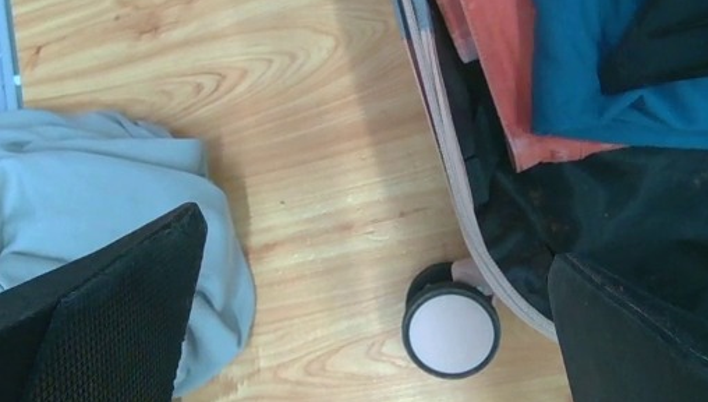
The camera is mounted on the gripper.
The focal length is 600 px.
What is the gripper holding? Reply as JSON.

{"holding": null}

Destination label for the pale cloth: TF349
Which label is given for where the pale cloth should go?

The pale cloth should go to TF349.

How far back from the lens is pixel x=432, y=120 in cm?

28.4 cm

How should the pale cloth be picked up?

Pinch a fold and lift gently

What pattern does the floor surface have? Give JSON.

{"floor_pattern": "wood grain"}

